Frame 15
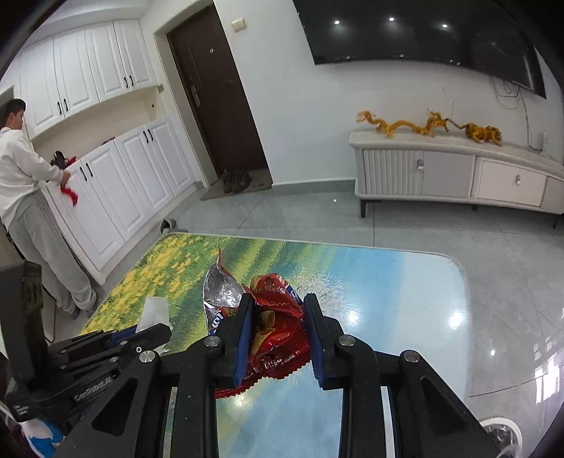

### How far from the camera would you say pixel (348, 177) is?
127.2 cm

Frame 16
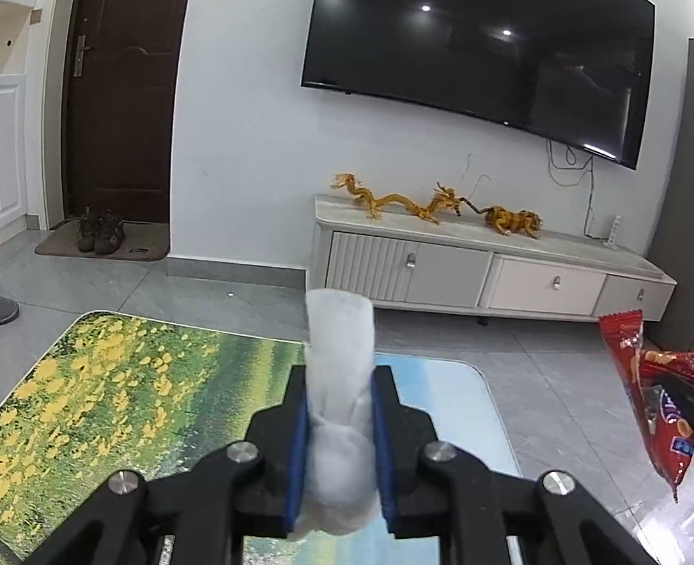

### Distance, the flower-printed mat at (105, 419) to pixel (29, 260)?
175.7 cm

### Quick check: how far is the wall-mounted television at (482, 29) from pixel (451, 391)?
134.6 cm

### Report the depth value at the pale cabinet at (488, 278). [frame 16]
139.4 cm

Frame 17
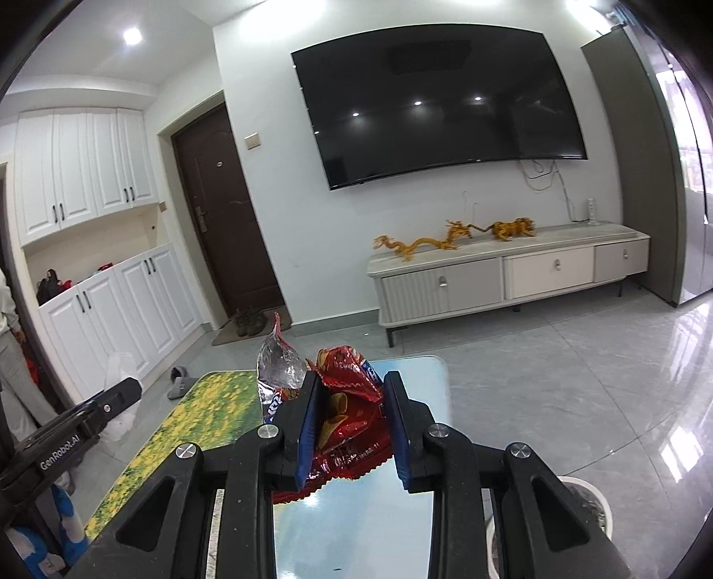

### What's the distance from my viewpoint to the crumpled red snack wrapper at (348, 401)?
11.0 cm

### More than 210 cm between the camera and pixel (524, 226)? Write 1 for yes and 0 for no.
0

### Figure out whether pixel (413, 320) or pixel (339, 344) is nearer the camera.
pixel (413, 320)

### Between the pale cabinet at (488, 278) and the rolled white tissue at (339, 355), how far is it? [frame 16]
139.2 cm

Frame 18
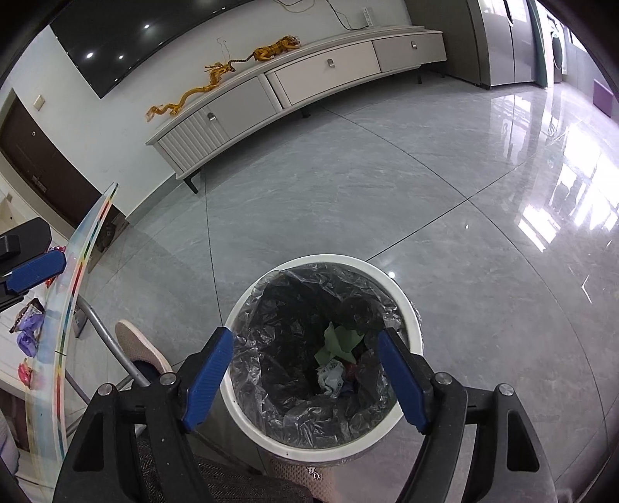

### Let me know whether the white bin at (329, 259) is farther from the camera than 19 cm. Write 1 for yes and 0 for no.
1

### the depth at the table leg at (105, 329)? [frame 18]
26.1 cm

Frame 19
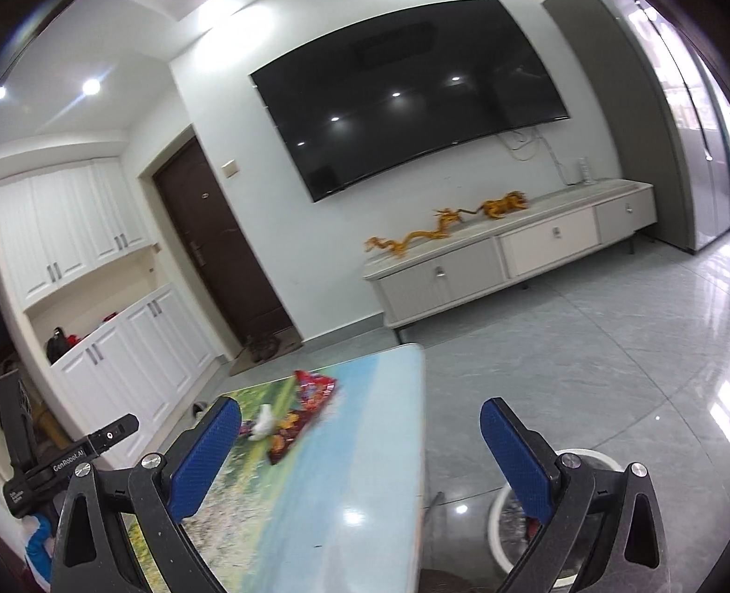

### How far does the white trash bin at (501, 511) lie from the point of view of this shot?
32.4 cm

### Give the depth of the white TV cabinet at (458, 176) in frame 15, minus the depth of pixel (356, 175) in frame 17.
-54.1 cm

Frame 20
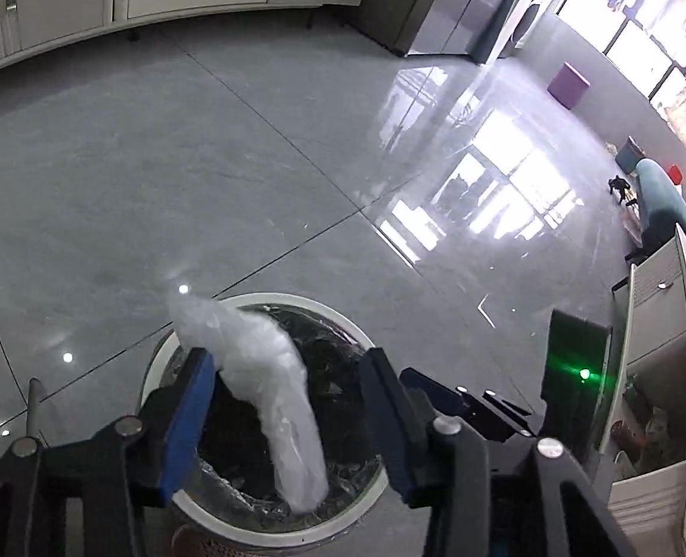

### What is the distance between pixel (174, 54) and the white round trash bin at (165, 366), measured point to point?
111.7 cm

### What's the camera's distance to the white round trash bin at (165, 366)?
28.7 cm

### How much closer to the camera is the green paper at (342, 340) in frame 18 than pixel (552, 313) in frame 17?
82.1 cm

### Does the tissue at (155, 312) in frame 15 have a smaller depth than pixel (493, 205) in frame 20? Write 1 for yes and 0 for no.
1

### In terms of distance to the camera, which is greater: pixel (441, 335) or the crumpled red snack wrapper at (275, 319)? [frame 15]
pixel (441, 335)

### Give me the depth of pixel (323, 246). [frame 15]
29.6 cm

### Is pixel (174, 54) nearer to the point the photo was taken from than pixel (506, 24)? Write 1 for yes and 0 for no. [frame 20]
1

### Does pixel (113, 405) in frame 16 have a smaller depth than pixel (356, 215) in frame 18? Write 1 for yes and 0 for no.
1

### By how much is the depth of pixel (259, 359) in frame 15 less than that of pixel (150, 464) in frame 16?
20.2 cm

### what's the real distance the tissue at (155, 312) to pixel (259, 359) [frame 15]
12.1 cm

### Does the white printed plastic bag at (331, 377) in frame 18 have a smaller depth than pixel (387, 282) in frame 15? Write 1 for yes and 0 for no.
0

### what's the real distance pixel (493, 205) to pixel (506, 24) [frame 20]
170.4 cm

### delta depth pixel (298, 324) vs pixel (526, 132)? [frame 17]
75.8 cm

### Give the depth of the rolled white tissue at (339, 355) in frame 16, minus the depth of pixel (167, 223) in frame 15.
-147.0 cm

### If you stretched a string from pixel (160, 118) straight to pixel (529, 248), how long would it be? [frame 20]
117.4 cm

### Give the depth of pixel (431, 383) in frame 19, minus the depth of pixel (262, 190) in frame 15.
-64.8 cm

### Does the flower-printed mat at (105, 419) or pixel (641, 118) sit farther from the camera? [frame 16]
pixel (641, 118)

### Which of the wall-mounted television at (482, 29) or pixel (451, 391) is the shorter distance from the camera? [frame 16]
pixel (451, 391)

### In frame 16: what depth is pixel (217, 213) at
150.9 cm

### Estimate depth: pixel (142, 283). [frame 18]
93.7 cm

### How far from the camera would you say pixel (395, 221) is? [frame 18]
61.3 cm

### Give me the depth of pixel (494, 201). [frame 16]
155.9 cm

